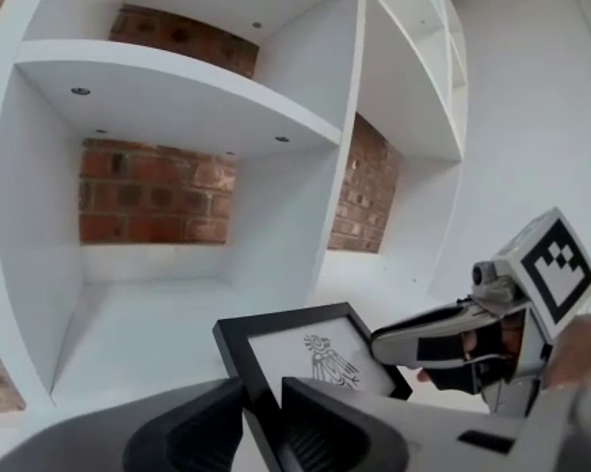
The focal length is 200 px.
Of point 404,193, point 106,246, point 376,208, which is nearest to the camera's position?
point 106,246

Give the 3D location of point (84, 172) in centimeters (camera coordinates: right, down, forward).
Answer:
(-36.9, -13.7, 25.7)

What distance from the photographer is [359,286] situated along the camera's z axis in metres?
0.62

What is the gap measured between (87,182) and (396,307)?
2.510 feet

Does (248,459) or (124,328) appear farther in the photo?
(124,328)

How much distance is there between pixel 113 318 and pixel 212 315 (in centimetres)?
13.4

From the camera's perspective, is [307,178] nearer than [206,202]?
Yes

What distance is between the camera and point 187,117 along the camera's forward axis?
17.1cm

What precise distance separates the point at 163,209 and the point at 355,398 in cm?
44.6

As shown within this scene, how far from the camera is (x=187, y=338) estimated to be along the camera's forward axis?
195mm

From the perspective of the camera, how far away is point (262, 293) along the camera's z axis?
0.28 m

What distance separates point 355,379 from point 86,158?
1.664 ft

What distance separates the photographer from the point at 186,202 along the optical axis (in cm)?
40.5

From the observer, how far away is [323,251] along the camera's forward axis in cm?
22.4

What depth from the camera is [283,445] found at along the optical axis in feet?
0.24

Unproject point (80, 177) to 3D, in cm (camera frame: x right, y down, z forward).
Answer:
(-37.7, -13.1, 25.3)

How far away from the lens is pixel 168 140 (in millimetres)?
253

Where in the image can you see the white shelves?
(166,80)
